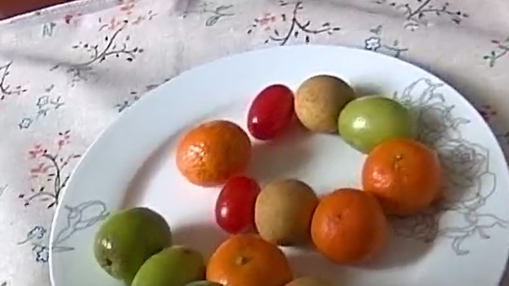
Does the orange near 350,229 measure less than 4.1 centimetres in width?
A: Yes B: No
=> A: Yes
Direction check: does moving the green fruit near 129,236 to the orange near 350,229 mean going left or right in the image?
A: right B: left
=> A: right
